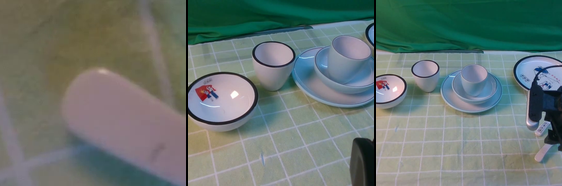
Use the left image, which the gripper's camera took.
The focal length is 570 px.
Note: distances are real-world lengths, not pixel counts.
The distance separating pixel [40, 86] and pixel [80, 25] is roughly 0.017 m.
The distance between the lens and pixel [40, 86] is 0.139 m.
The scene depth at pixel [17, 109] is 0.140 m.
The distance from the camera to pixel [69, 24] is 0.136 m.
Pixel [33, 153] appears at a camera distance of 0.143 m.
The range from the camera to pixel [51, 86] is 0.139 m.
